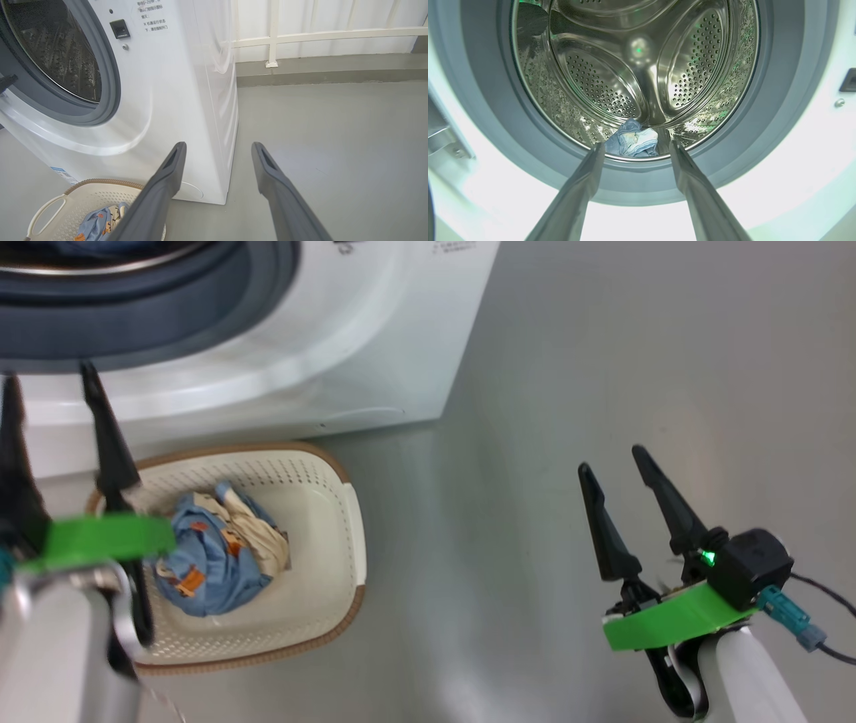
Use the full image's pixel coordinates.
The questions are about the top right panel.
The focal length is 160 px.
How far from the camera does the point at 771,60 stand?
153 millimetres

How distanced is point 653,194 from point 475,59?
0.735 ft

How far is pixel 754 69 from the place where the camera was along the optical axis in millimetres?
177

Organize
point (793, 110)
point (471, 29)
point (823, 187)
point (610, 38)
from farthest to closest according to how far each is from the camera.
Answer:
point (610, 38) > point (823, 187) > point (793, 110) > point (471, 29)

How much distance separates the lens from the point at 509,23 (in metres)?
0.168

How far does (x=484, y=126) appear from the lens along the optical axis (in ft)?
0.496

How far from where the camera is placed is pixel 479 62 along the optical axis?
0.133 m

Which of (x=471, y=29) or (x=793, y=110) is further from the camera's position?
(x=793, y=110)

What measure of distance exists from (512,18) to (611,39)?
269 millimetres

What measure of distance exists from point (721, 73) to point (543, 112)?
41.4 cm

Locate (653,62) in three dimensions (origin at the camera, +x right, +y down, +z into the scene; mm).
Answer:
(32, -147, 436)

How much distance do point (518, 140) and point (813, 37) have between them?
0.279 m

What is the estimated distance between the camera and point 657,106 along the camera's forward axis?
49.3 cm

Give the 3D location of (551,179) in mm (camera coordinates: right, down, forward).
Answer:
(-105, 70, 189)

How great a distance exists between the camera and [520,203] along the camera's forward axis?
7.95 inches

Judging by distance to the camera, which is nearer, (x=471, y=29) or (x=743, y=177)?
(x=471, y=29)

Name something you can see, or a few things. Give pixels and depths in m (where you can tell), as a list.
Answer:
- steel drum (602, 83): 0.466 m
- grey-blue gasket (495, 117): 0.150 m
- clothes (628, 142)

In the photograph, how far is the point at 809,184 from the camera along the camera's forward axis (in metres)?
0.181
